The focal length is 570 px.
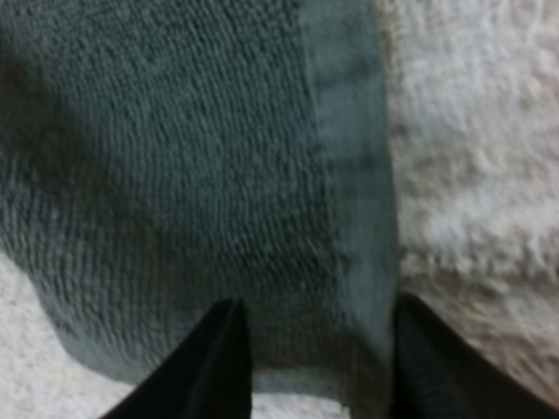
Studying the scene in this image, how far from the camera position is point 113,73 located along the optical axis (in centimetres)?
12.9

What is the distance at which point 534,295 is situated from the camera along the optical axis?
0.314 ft

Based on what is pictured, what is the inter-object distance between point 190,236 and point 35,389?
0.101 metres

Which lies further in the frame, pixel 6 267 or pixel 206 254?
pixel 6 267

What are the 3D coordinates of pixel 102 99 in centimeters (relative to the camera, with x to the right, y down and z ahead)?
(-4.1, -2.6, 13.4)

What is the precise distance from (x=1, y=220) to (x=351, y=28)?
4.77 inches

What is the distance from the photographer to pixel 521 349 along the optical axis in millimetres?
100

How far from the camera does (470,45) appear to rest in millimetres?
90

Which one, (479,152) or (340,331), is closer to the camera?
(479,152)

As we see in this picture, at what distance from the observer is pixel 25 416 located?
20.2 centimetres

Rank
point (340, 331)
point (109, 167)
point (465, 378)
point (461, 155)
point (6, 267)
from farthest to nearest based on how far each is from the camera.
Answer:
point (6, 267) → point (109, 167) → point (340, 331) → point (461, 155) → point (465, 378)

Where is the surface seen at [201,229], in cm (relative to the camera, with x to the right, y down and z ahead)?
(-1.8, 0.5, 13.0)

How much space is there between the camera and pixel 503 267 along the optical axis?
0.097 m

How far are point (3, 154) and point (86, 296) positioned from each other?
45 millimetres

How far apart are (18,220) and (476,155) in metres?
0.128

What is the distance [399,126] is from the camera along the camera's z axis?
0.099m

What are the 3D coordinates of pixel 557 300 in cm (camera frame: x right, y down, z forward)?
(4.6, 1.5, 9.4)

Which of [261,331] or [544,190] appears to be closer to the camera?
[544,190]

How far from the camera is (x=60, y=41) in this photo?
0.441 ft

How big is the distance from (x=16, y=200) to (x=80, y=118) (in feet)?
0.126

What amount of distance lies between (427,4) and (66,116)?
0.092m

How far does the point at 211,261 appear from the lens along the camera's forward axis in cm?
13.1

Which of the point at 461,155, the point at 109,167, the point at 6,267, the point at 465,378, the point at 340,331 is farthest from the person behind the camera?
the point at 6,267
